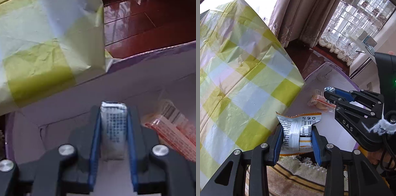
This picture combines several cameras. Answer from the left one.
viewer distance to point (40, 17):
18.4 cm
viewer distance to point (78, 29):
17.3 cm
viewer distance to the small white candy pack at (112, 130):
11.4 cm
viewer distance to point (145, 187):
7.3 cm
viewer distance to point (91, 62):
17.2 cm
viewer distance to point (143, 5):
104.4 cm
